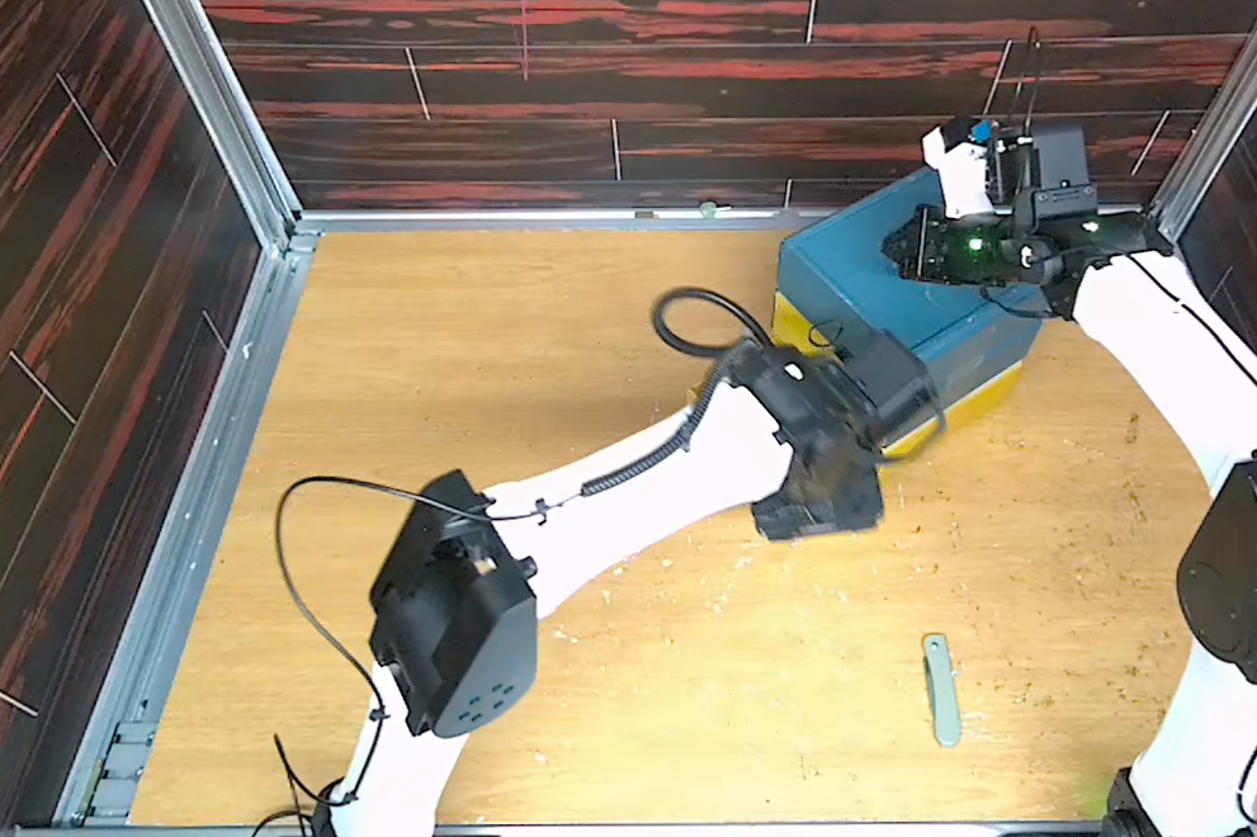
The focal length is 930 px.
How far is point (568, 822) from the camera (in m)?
0.789
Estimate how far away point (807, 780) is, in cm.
80.8
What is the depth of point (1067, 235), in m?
0.655
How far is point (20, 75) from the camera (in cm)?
78.7
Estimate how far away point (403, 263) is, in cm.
120.6
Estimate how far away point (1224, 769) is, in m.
0.587
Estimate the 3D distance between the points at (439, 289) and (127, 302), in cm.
34.4
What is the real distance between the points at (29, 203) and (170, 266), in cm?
23.5
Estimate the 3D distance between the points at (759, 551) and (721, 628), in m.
0.088
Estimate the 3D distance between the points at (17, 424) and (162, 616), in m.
0.255
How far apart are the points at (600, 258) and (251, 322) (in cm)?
45.2
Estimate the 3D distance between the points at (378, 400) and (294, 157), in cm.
36.2
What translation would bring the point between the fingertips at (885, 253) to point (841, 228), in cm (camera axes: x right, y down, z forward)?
-4.1, -2.5, 1.5
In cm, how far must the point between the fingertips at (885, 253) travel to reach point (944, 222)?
10.6
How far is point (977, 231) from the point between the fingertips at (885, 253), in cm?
13.8
